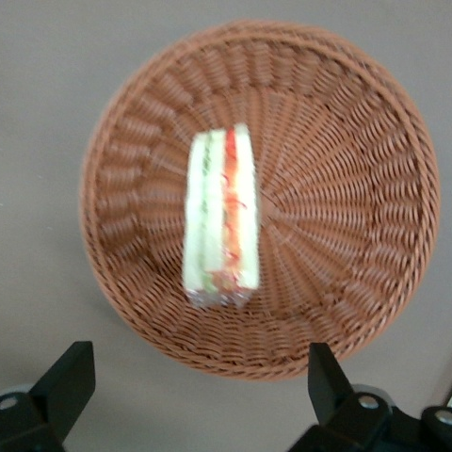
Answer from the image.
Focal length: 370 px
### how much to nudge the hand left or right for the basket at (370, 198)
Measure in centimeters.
My estimate is 14.1 cm to the right.

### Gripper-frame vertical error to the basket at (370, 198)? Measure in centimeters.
You'd move 5.3 cm up.

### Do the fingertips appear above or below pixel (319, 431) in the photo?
The fingertips appear above pixel (319, 431) in the photo.

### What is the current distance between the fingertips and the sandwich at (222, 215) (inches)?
I'd put it at 4.2 in.

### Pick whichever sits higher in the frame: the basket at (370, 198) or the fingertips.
The basket at (370, 198) is higher in the frame.

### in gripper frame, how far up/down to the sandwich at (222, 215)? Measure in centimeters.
Shift 4.8 cm up.

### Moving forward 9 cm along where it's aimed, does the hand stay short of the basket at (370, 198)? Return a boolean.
true

